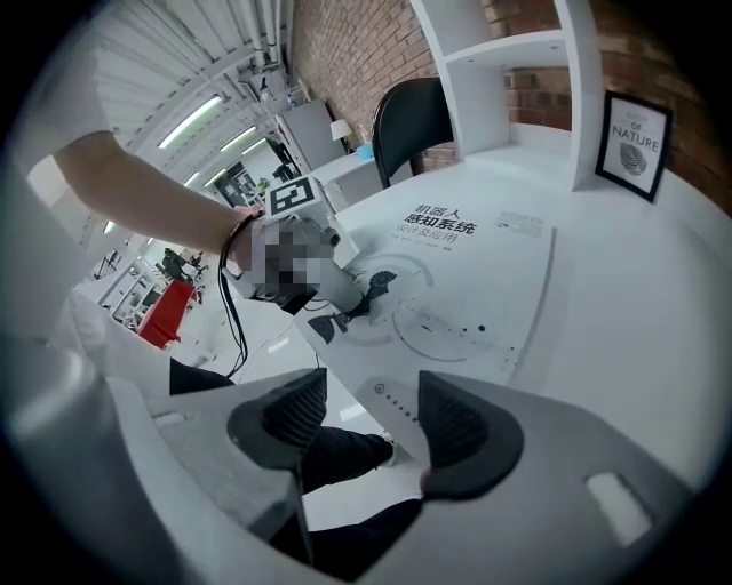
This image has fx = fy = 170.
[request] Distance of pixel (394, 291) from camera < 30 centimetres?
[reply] yes
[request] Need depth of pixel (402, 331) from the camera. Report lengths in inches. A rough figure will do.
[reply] About 5 inches.
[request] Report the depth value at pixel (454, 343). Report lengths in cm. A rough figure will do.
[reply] Roughly 11 centimetres from the viewpoint.
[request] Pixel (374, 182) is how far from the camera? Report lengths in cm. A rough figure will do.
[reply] Depth: 90 centimetres.
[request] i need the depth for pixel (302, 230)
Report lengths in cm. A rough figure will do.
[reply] Pixel (302, 230) sits about 17 centimetres away.
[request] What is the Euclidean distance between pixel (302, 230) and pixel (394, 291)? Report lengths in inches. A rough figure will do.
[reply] Just about 4 inches.
